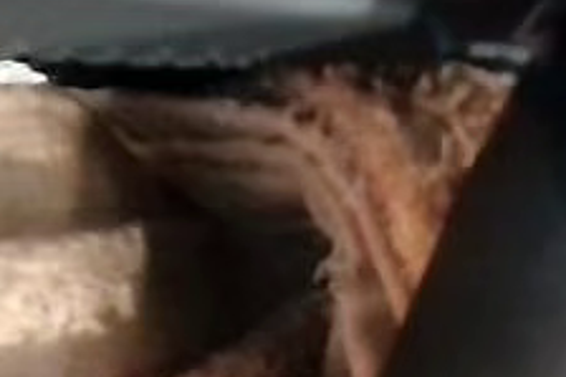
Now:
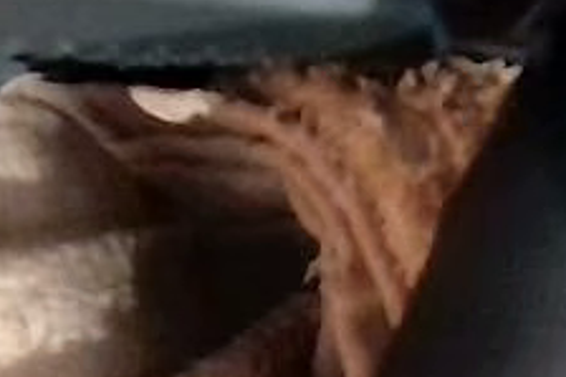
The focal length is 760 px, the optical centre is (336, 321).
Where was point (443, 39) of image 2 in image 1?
on the gripper
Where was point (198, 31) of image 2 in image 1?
on the gripper
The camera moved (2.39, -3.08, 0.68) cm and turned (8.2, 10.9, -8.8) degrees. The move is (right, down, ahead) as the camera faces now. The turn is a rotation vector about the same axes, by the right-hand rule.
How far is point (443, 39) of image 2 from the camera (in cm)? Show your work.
Match in image 1: it moves with the camera, so can't triangulate
Depth: about 6.4 cm
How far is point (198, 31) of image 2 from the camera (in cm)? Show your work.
Match in image 1: it moves with the camera, so can't triangulate
Depth: about 6.2 cm
